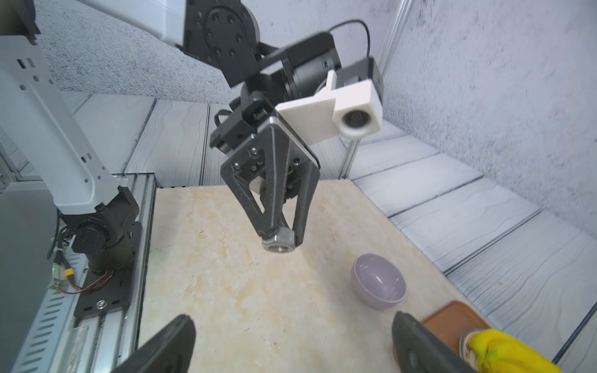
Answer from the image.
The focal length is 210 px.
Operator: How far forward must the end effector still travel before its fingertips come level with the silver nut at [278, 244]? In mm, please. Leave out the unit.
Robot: 60
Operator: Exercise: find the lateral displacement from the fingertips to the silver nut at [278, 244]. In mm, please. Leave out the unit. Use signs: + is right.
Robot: -13
